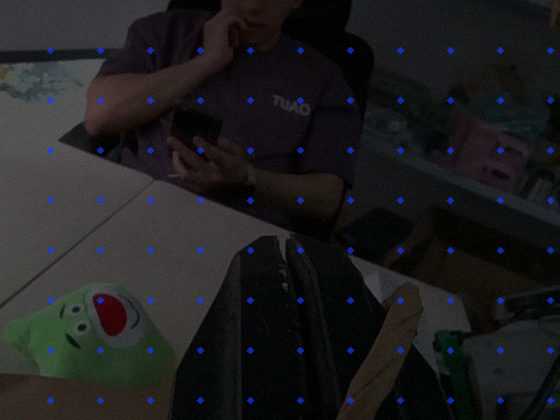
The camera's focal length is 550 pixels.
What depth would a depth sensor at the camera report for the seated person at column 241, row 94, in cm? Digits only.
106.4
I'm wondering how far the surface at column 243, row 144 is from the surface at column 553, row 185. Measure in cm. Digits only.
94.6
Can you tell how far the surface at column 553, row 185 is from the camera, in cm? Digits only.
154.1
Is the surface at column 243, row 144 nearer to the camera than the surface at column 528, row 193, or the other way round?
surface at column 243, row 144
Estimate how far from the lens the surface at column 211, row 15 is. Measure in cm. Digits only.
113.4
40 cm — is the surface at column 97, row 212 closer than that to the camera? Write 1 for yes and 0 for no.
0
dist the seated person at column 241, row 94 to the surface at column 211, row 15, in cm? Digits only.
20.6
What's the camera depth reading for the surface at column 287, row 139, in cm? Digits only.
107.9
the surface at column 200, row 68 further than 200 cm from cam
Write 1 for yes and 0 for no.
0
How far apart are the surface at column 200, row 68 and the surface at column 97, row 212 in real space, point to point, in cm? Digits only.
53.6
